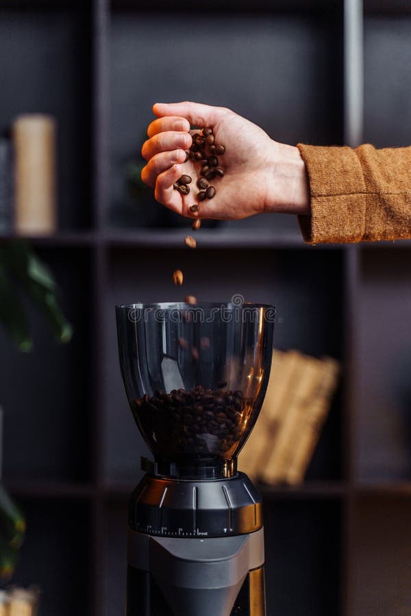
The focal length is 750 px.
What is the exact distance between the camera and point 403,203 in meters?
1.01

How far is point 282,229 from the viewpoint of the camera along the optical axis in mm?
2135

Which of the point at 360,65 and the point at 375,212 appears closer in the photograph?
the point at 375,212

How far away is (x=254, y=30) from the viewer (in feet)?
7.02

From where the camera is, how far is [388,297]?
7.15 ft

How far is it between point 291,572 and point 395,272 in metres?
0.92

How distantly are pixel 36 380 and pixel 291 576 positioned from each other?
3.06ft

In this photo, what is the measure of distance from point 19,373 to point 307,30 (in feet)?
4.23

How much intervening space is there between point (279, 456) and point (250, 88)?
1041 millimetres

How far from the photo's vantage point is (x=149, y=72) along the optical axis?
2129mm

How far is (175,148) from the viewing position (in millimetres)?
945

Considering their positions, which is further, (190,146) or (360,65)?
(360,65)

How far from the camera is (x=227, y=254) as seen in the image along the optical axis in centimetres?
216

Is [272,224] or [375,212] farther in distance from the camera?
[272,224]

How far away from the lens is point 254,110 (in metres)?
2.14

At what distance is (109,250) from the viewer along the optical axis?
2.11 meters

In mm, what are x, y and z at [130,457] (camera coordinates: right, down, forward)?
(-216, 431, 2148)

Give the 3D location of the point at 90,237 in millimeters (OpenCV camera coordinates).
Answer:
(-294, -180, 1909)

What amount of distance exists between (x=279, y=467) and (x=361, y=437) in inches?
12.8

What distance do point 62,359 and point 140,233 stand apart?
19.0 inches

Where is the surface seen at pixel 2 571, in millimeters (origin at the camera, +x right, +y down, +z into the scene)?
(-415, 538, 1523)
